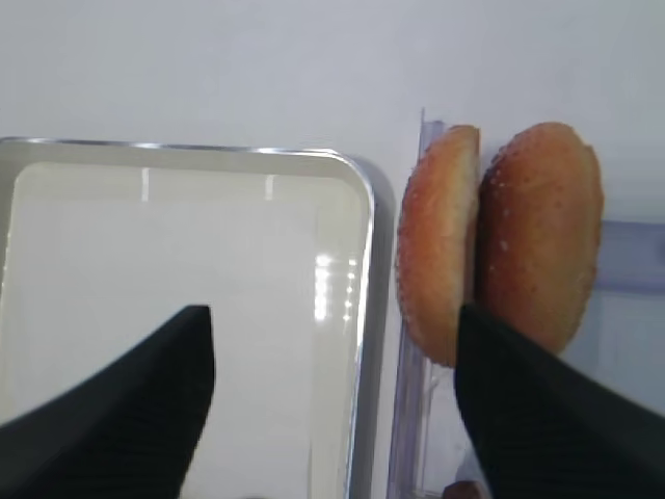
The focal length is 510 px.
How far does pixel (415, 33) lie from the point of view of this shot in cm?
Roughly 27.9 cm
At what distance from the camera does pixel (367, 137) appear in cm?
Roughly 28.2 cm
Which is closer: pixel (569, 130), pixel (81, 181)?
Pixel (569, 130)
I need the actual distance from pixel (569, 130) to pixel (157, 81), not the on-screen one. [cm]
Roughly 23.9 cm
